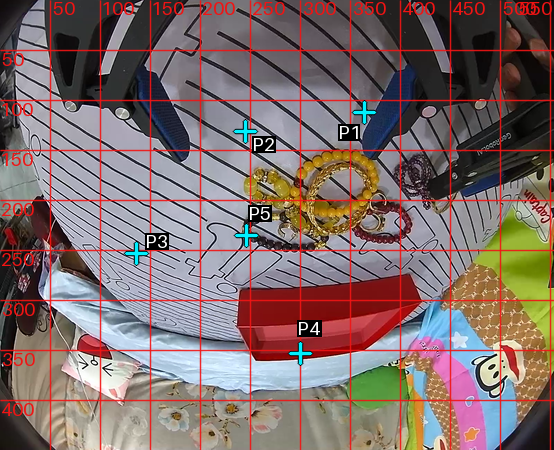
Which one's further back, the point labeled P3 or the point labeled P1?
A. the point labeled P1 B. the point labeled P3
B. the point labeled P3
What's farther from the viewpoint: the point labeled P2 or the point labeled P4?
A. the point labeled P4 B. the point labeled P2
A. the point labeled P4
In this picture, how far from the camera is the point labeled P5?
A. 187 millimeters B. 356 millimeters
A. 187 millimeters
